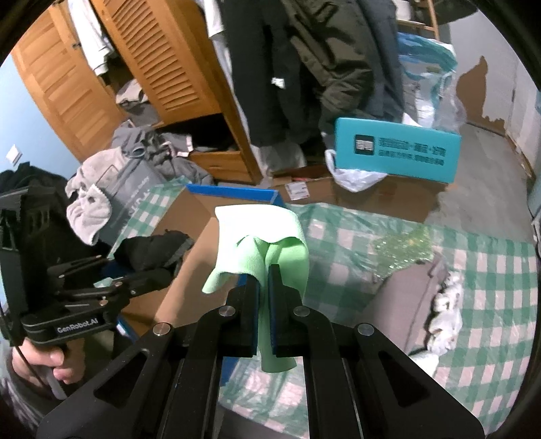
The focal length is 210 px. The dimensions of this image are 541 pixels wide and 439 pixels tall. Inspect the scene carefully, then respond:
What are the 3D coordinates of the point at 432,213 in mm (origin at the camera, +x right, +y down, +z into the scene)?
(706, -21, 648)

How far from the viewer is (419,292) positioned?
0.719 ft

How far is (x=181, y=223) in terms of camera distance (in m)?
0.421

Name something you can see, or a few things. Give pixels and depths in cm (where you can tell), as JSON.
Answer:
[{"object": "green checked tablecloth", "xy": [473, 321]}, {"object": "light green cloth", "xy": [267, 243], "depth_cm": 13.2}]

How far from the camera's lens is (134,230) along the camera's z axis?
1.870 feet

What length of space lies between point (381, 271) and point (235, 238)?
0.802 feet

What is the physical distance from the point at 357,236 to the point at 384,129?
273 millimetres

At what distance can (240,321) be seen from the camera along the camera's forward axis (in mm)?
77

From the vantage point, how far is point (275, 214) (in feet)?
0.445

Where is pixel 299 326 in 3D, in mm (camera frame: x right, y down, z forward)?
(14, 41, 72)

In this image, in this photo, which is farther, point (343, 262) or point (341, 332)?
point (343, 262)

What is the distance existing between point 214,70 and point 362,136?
57.3cm

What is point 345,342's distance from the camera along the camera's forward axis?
0.210 ft

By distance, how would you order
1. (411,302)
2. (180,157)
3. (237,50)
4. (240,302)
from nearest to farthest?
(240,302) → (411,302) → (237,50) → (180,157)

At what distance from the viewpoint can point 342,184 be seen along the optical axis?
520 mm

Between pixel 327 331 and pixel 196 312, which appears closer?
pixel 327 331

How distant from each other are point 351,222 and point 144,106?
1150 millimetres

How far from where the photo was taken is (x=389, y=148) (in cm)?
41.4
